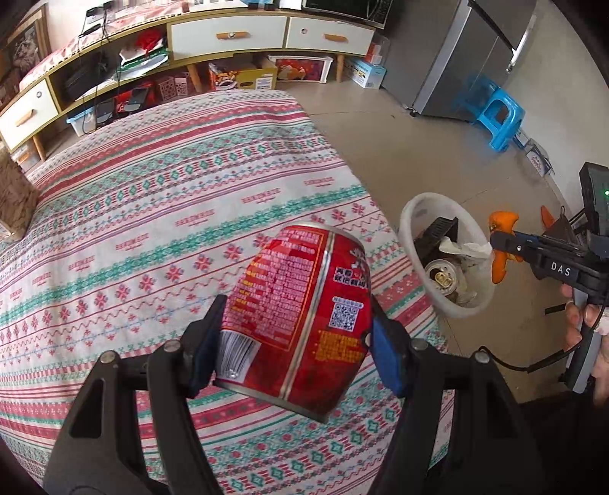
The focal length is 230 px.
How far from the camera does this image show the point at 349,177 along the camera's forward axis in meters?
0.27

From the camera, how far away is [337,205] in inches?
9.67

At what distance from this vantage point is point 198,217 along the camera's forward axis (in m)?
0.21

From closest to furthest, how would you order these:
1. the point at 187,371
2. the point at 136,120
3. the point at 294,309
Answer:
1. the point at 187,371
2. the point at 294,309
3. the point at 136,120

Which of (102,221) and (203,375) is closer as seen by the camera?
(203,375)

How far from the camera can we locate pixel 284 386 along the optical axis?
73 mm

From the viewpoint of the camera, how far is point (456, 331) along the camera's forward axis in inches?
20.54

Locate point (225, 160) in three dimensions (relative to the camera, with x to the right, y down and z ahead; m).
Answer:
(-0.078, -0.089, 0.248)

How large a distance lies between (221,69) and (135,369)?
3.487ft

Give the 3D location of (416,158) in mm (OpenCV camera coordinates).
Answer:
(509, -339, 846)

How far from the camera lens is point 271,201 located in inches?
9.06

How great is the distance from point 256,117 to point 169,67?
0.75 meters

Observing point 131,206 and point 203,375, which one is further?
point 131,206

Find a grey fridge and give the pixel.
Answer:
[461, 57]

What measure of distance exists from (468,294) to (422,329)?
15.3 centimetres

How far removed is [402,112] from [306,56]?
1.931ft

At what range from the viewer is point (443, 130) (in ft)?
3.52

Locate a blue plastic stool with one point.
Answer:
(499,114)

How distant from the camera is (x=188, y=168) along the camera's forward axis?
0.774 ft
